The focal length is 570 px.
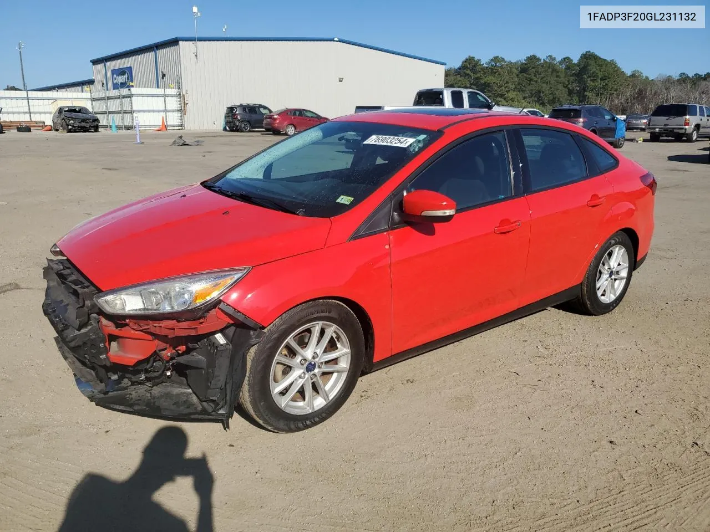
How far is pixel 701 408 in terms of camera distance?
11.3ft

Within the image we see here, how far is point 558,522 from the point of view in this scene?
252 centimetres

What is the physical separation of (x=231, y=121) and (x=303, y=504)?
3666 cm

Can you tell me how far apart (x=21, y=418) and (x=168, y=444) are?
884 millimetres

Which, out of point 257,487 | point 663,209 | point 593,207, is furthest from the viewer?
point 663,209

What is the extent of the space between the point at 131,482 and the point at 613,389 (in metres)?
2.90

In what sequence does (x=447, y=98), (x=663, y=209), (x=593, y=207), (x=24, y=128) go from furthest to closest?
(x=24, y=128), (x=447, y=98), (x=663, y=209), (x=593, y=207)

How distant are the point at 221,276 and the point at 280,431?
929 millimetres

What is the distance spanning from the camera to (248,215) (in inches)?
130

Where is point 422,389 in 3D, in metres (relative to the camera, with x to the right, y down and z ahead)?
(0.43, 0.79, 3.62)

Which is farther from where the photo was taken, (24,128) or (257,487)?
(24,128)

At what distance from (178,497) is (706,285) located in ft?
17.6

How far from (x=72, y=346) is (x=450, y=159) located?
7.89ft

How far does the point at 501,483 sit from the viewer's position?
109 inches

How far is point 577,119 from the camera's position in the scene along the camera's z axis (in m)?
22.5

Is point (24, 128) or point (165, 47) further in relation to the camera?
point (165, 47)

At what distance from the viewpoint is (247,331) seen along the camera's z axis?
2.76 metres

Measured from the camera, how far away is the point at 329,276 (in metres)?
2.94

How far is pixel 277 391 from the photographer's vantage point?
2.98 metres

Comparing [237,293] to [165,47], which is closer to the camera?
[237,293]

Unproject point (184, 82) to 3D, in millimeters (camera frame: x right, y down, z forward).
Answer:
(-12617, -13605, 42344)

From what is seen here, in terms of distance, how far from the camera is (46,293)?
327cm

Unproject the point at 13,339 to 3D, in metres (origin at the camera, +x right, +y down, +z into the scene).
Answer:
(-2.46, 0.53, 4.12)
